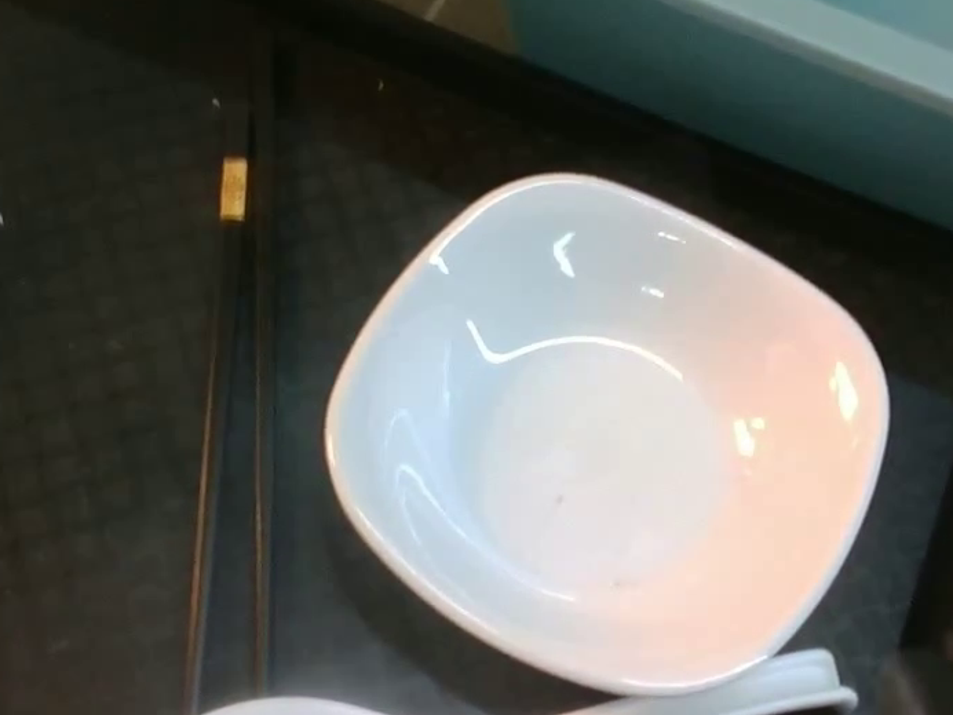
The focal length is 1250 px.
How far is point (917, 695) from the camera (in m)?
0.10
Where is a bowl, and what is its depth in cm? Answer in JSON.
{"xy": [613, 407], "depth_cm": 33.4}
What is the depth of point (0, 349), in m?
0.33
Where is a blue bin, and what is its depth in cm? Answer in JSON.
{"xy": [814, 39], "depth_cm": 28.6}
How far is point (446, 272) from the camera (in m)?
0.32
